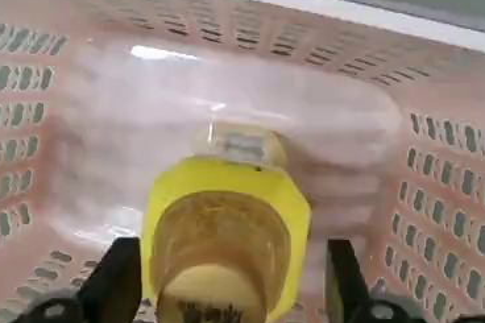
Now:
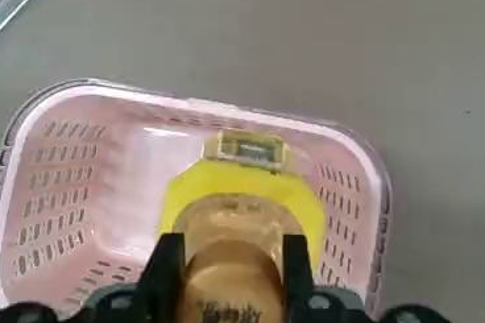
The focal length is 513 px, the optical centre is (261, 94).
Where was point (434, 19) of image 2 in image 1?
out of view
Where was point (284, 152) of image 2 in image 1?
moved
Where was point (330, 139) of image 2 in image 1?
out of view
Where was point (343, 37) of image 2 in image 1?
out of view
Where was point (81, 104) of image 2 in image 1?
out of view
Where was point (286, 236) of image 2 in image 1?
on the gripper
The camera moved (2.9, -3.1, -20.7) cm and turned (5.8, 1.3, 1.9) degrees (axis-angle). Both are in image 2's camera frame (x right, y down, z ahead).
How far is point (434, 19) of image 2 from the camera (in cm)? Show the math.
Same point in image 1: out of view, so can't triangulate
Depth by eye: about 58.3 cm
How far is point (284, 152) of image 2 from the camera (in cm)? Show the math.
Same point in image 1: it moved, so can't triangulate
Depth by eye: about 22.5 cm
